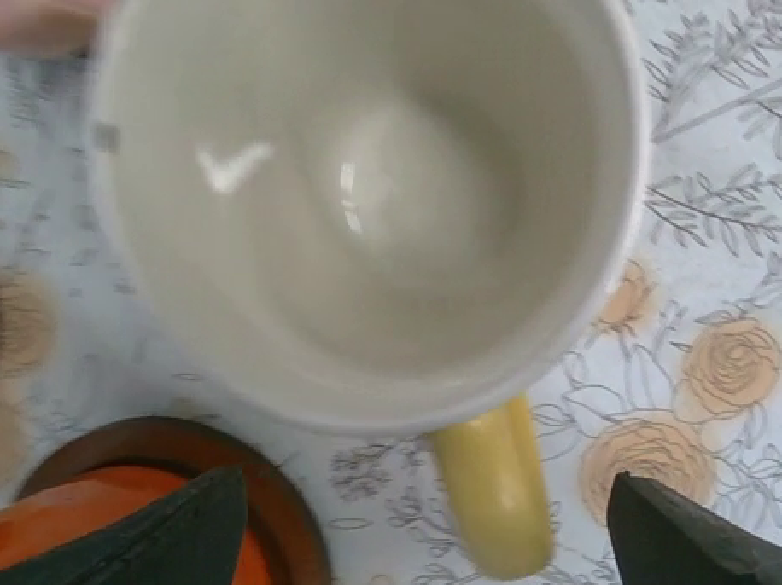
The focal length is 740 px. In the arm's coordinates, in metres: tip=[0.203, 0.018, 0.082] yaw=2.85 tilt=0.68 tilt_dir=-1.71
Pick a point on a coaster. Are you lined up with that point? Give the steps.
Coaster: pixel (175, 445)
Where the gripper would land if it went straight down: (460, 416)
Offset right in the image ≈ -0.087 m
Offset up in the image ≈ -0.009 m
Image right, in the arm's axes = (cos(yaw), sin(yaw)) = (cos(2.85), sin(2.85)) = (-0.958, 0.287)
Image up, in the arm's axes = (-sin(yaw), cos(yaw)) = (-0.287, -0.958)
Move = offset right * image right + offset up * image up = -0.087 * (-0.958, 0.287) + (-0.009) * (-0.287, -0.958) = (0.086, -0.016) m
Target = tip + move = (0.203, 0.018) + (0.086, -0.016) = (0.289, 0.002) m
Length of the move = sqrt(0.086^2 + (-0.016)^2) = 0.087 m
Lined up (within 0.02 m)? 0.087 >= 0.02, so no
